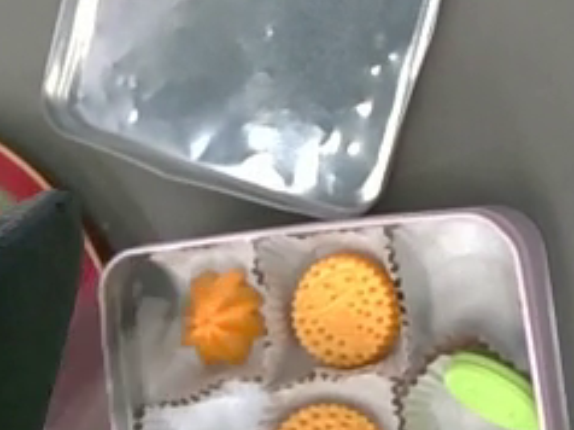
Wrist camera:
Looking through the camera, which side of the orange flower cookie at <223, 317> does the green cookie at <490, 394> sit on, right or left?
[A] left
[B] right
[B]
With the photo rotated by one half turn, is the green cookie at <490, 394> to the left or right of the orange flower cookie at <223, 317>?
[A] left
[B] right
[A]
With pixel rows counted downward from the top edge, which has the smaller row number, the green cookie at <490, 394> or the orange flower cookie at <223, 317>?
[A] the green cookie
[B] the orange flower cookie
[B]
